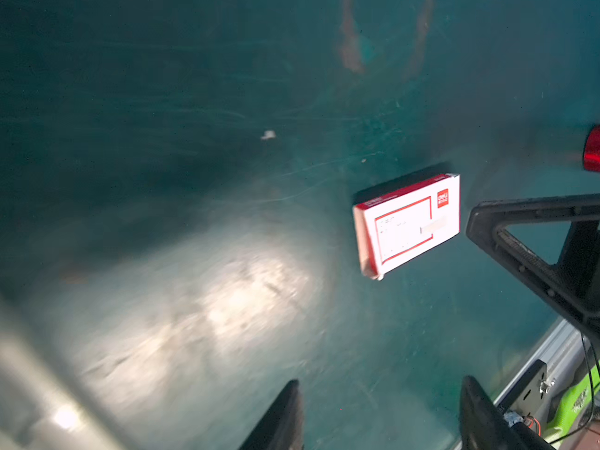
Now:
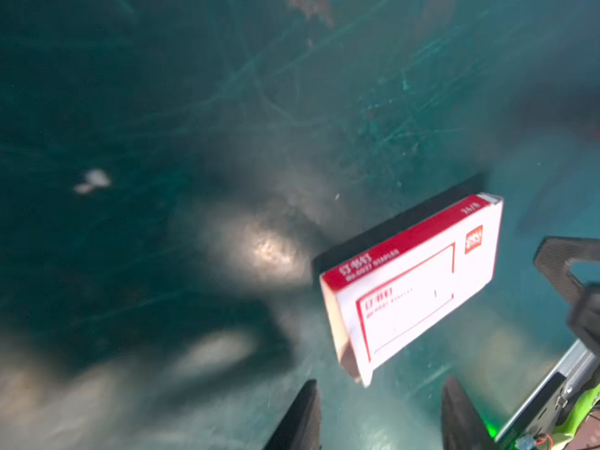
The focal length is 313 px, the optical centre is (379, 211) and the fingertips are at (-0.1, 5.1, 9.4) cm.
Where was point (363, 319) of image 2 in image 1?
[378, 232]
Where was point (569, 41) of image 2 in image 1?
[496, 86]
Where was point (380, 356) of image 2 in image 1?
[388, 265]
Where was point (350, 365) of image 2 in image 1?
[371, 265]
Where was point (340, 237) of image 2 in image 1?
[364, 185]
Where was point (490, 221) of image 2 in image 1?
[452, 189]
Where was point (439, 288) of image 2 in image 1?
[423, 227]
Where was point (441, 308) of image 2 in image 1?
[425, 242]
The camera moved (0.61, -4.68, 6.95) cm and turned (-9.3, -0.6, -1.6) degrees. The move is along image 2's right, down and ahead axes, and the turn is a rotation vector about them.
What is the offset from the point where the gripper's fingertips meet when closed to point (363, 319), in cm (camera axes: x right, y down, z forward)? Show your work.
Match in image 1: (378, 232)
Lens distortion: small
Without the rotation = (378, 232) rotated by (9.3, 0.6, 1.6) degrees = (381, 181)
Parallax in y = 181 − 319 = -138 px
Pixels from centre = 181 − 211 = -30 px
Depth = (focal length × move down − pixels from centre × move ahead) ÷ parallax = (313 × (-4.68) − (-30) × 6.95) ÷ (-138) = (-1464.84 − (-208.5)) ÷ (-138) = -1256.34 ÷ (-138) = 9.1 cm
Right of the camera ≈ -0.5 cm
Down from the camera ≈ 2.9 cm
Offset = (right, down, depth) − fingertips = (-0.5, 2.9, 9.1) − (-0.1, 5.1, 9.4) = (-0.4, -2.2, -0.3) cm
Is that point where the fingertips would close? no
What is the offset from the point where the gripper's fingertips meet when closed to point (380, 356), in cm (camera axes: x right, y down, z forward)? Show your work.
Match in image 1: (388, 265)
Lens distortion: small
Without the rotation = (388, 265) rotated by (9.3, 0.6, 1.6) degrees = (390, 214)
Parallax in y = 214 − 356 = -142 px
Pixels from centre = 214 − 211 = 3 px
Depth = (focal length × move down − pixels from centre × move ahead) ÷ parallax = (313 × (-4.68) − 3 × 6.95) ÷ (-142) = (-1464.84 − 20.85) ÷ (-142) = -1485.69 ÷ (-142) = 10.5 cm
Right of the camera ≈ 0.1 cm
Down from the camera ≈ 4.4 cm
Offset = (right, down, depth) − fingertips = (0.1, 4.4, 10.5) − (-0.1, 5.1, 9.4) = (0.2, -0.7, 1.1) cm
Is that point where the fingertips would close? maybe
